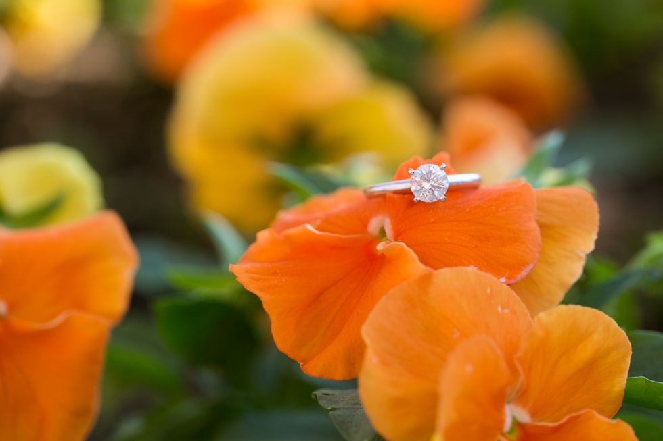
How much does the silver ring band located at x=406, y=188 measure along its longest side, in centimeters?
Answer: 2.0 cm
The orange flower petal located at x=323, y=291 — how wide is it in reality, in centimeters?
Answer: 2.9 cm
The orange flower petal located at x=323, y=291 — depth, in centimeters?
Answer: 16.3 cm
